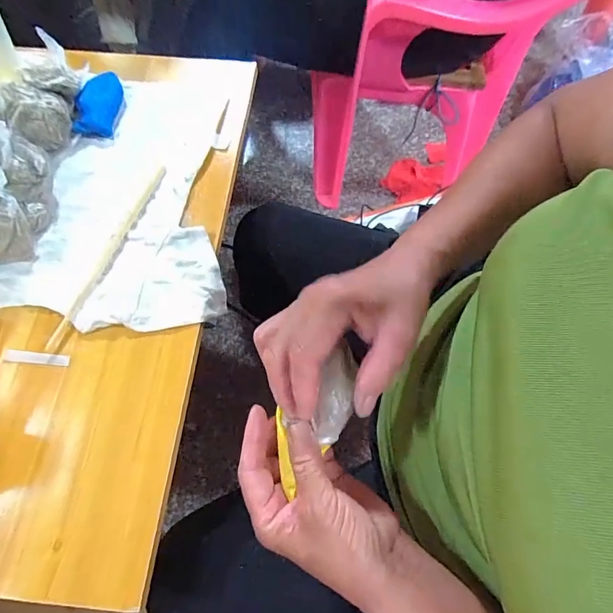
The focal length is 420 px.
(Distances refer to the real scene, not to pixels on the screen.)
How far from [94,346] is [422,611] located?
33.8cm

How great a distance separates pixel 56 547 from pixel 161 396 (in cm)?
13.7

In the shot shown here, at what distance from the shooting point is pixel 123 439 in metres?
0.377

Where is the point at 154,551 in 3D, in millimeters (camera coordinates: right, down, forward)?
(-122, 197, 337)

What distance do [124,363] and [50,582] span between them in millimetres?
175

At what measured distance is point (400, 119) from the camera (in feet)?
3.823

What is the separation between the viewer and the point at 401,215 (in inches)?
31.91

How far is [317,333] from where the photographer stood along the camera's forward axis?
0.247 m

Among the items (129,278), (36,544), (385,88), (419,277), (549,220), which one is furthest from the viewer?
(385,88)

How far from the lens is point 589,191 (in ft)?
0.739

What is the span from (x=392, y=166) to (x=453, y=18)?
0.501m

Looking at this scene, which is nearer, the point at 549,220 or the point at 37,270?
the point at 549,220

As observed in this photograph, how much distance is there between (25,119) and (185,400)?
0.358m

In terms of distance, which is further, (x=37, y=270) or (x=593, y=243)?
(x=37, y=270)

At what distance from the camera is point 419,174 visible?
109.4cm

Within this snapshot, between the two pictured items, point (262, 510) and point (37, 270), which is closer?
point (262, 510)

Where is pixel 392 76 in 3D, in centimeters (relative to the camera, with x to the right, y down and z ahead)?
(15.6, -41.7, 76.1)

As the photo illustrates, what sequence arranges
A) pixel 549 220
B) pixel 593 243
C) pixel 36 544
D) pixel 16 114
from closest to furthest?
1. pixel 593 243
2. pixel 549 220
3. pixel 36 544
4. pixel 16 114

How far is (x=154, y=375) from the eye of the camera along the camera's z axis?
395 mm

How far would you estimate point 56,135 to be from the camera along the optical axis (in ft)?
1.548

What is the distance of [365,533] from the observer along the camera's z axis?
25.0 centimetres

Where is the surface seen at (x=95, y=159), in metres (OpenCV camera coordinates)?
(-0.243, -0.170, 0.483)

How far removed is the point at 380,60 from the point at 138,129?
0.447m
